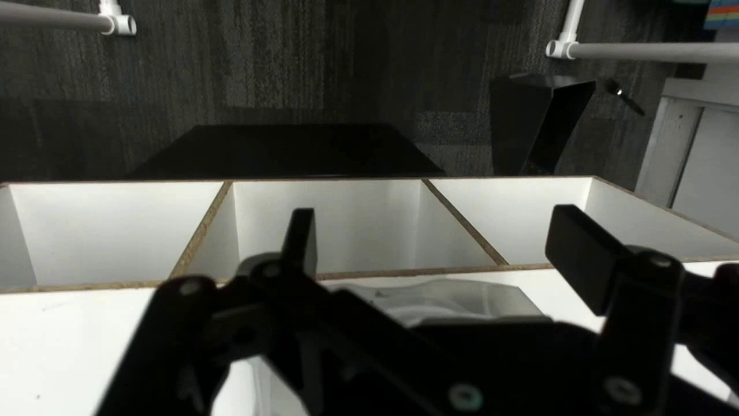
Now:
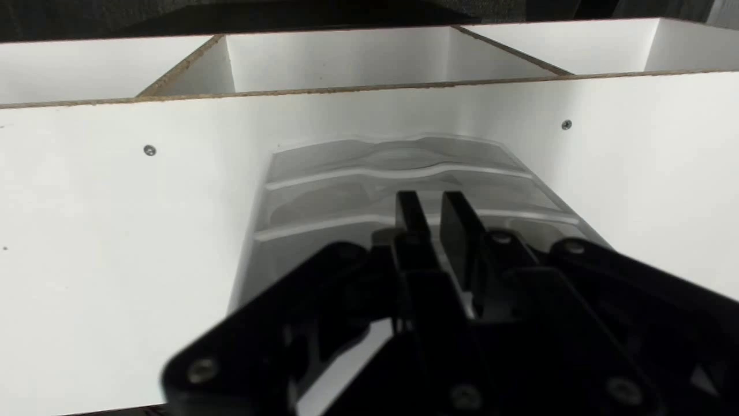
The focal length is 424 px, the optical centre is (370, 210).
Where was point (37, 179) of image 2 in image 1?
[79, 343]
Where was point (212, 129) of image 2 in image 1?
hidden
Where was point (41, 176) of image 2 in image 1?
[83, 341]
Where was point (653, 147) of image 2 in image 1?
hidden
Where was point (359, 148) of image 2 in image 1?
hidden
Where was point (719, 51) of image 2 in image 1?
[634, 222]
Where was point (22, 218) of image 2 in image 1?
[59, 373]
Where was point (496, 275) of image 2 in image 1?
on the gripper
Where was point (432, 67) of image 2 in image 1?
[406, 214]
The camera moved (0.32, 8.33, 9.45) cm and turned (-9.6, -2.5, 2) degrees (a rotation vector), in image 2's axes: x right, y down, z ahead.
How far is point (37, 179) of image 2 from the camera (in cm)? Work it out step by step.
In image 1: (79, 343)
Lens distortion: small
Corrected for the turn = (79, 343) rotated by (9.6, 2.5, -2) degrees = (119, 275)
Disparity in y = 275 - 179 = 96 px
Pixels from centre = 275 - 210 = 65 px
Depth = (focal length · move down - pixels from centre · move ahead) / disparity = (424 · 8.33 - 65 · 9.45) / 96 = (3531.92 - 614.25) / 96 = 2917.67 / 96 = 30.4 cm
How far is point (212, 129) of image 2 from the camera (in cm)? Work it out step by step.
In image 1: hidden, so can't triangulate
Depth ≈ 29.6 cm
